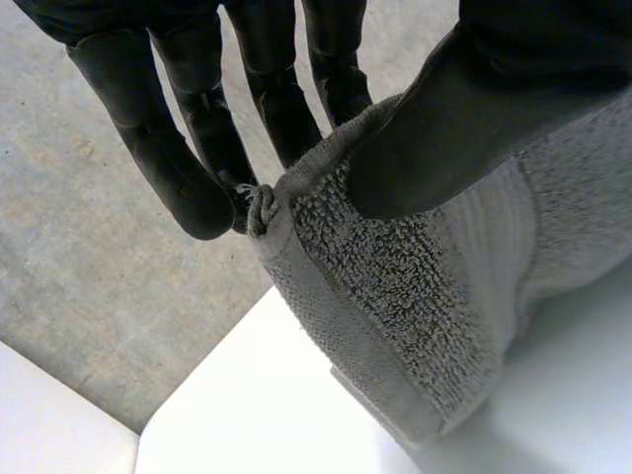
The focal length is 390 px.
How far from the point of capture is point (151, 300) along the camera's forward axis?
70.9 cm

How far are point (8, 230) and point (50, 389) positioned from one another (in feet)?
0.88

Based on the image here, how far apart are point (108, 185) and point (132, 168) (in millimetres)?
50

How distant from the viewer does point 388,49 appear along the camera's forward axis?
2.741 feet

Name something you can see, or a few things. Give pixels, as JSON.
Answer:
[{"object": "table", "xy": [564, 406]}]

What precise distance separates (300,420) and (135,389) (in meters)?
0.46

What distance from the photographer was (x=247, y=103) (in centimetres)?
74.0

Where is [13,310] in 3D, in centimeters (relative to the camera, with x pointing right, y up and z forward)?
(-50.5, -11.7, 63.8)

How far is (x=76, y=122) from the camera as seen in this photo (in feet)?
2.12

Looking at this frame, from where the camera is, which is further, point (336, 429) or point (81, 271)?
point (81, 271)

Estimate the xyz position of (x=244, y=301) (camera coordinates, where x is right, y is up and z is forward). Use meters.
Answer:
(-0.143, -0.122, 0.767)

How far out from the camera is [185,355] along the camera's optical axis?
73.7 centimetres

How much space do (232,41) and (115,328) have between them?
1.866 feet

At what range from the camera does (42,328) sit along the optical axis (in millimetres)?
654

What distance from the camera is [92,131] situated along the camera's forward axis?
65.4 cm

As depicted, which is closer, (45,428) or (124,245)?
(45,428)

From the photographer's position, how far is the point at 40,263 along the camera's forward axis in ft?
2.12
